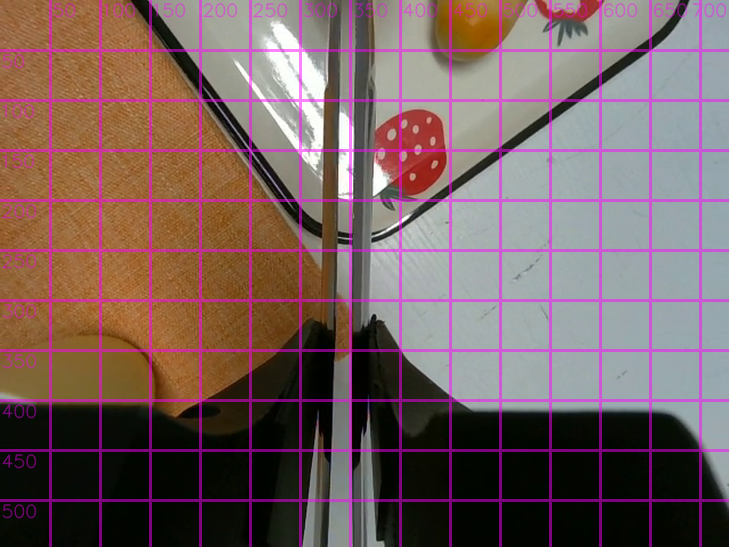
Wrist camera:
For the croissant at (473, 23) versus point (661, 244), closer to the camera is the croissant at (473, 23).
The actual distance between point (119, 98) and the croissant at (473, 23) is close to 18.3 centimetres.
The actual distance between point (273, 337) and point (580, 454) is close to 23.3 centimetres.
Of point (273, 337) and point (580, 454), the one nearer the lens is point (580, 454).
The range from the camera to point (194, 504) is 4.2 centimetres.
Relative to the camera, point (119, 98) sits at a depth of 22.4 centimetres.
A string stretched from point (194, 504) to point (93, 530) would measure 1.4 centimetres.
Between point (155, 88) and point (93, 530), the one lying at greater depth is point (155, 88).
